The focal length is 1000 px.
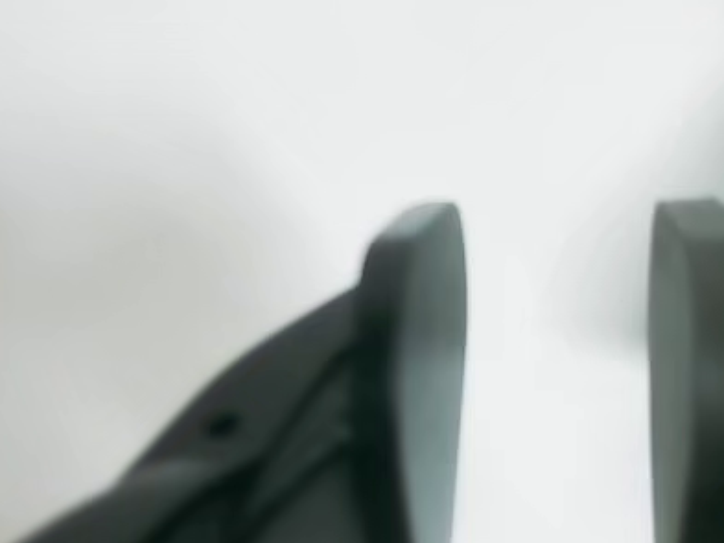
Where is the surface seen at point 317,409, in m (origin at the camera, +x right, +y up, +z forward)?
(-0.003, -0.013, 0.094)

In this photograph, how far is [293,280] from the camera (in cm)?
32.9

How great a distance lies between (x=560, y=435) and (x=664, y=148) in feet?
0.315

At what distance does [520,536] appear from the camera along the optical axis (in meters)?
0.271

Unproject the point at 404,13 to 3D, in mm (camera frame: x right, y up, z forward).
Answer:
(17, 88, 355)

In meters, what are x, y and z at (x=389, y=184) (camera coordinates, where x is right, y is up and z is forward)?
(0.011, 0.028, 0.331)

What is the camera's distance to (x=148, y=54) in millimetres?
383

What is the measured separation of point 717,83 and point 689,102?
0.42 inches

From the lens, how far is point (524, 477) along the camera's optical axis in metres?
0.278

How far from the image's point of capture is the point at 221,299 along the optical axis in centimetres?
33.5

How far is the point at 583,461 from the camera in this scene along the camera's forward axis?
10.78 inches

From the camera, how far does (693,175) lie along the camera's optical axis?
0.966ft

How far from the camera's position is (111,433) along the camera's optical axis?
1.076 feet

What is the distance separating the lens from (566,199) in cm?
30.7

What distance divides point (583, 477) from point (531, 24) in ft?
0.508
